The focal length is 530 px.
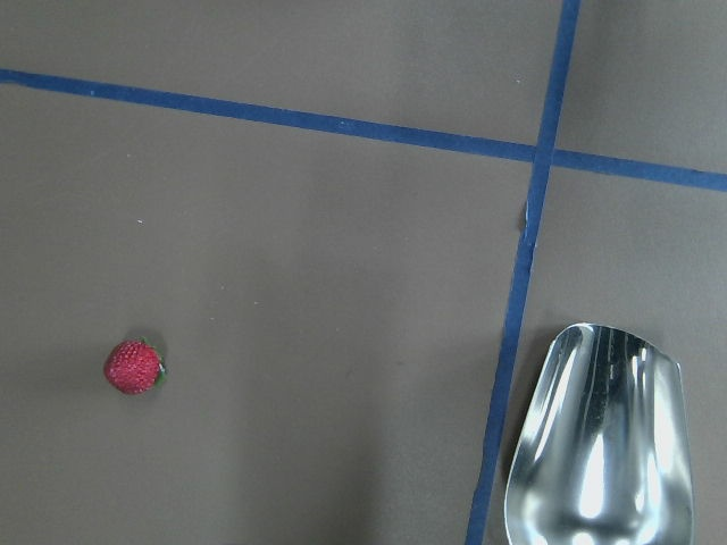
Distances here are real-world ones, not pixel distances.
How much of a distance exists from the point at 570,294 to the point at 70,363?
0.318 metres

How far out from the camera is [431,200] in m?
0.320

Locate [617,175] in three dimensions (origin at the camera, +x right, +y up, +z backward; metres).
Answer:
(0.149, 0.056, -0.310)

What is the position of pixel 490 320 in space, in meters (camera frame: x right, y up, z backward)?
(0.076, -0.030, -0.317)

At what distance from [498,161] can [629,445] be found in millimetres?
178

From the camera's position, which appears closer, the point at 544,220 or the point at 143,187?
the point at 544,220

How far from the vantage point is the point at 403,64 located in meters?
0.320

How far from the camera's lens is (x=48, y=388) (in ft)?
1.124

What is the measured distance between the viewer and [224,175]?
331 millimetres

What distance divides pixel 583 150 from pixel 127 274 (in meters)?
0.292

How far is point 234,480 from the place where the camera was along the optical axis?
1.088 ft

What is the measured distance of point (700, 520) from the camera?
0.307 meters

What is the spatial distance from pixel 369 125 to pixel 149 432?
239 mm

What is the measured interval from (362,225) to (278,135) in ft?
0.253

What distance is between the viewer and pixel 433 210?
31.9 centimetres

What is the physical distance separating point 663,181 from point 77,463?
405 mm

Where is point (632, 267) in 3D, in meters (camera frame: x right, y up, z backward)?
(0.157, 0.002, -0.309)

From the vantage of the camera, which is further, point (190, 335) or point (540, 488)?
point (190, 335)

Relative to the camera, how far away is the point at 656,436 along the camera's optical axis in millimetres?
292

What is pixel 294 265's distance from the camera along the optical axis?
0.327 metres
